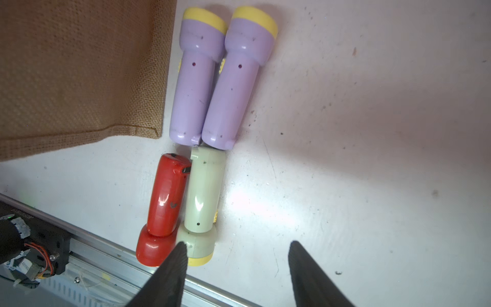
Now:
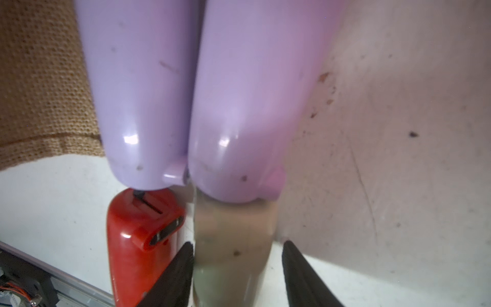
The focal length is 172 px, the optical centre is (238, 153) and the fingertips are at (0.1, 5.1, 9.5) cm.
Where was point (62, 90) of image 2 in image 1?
[143, 106]
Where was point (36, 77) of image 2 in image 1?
[136, 99]
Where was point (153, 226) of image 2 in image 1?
[183, 164]
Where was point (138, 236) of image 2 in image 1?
[176, 167]
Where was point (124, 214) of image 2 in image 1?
[169, 158]
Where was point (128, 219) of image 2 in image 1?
[172, 160]
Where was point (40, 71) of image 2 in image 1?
[138, 97]
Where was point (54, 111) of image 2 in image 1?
[137, 114]
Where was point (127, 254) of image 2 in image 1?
[167, 177]
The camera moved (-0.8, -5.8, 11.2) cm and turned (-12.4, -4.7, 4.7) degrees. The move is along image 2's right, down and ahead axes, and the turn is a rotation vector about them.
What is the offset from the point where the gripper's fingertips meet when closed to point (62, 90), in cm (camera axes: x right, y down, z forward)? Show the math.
Match in image 1: (143, 106)
Lens distortion: small
Without the rotation = (143, 106) rotated by (12.4, 4.7, -4.7) degrees = (149, 74)
Shift in x = 149 - 62 = 87 px
Pixels from centre = 149 - 238 = -89 px
Depth = (focal length · move right - pixels from centre · move ahead) / shift = (172 · (-0.8) - (-89) · 11.2) / 87 = (-137.6 - (-996.8)) / 87 = 859.2 / 87 = 9.9 cm
Right of the camera ≈ -10.2 cm
Down from the camera ≈ -3.4 cm
From the fingertips = (right, down, depth) - fingertips = (-10.2, -3.4, 9.9) - (0.1, 5.1, 9.5) = (-10.3, -8.5, 0.4) cm
Between the fingers? no
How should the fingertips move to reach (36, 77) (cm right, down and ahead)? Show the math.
Match in image 1: (136, 99)
Lens distortion: small
Without the rotation = (136, 99) rotated by (12.4, 4.7, -4.7) degrees = (140, 67)
Shift in x = 140 - 36 = 104 px
Pixels from centre = 140 - 238 = -98 px
Depth = (focal length · move right - pixels from centre · move ahead) / shift = (172 · (-0.8) - (-98) · 11.2) / 104 = (-137.6 - (-1097.6)) / 104 = 960 / 104 = 9.2 cm
Right of the camera ≈ -10.8 cm
Down from the camera ≈ -3.8 cm
From the fingertips = (right, down, depth) - fingertips = (-10.8, -3.8, 9.2) - (0.1, 5.1, 9.5) = (-10.9, -8.9, -0.3) cm
Between the fingers? no
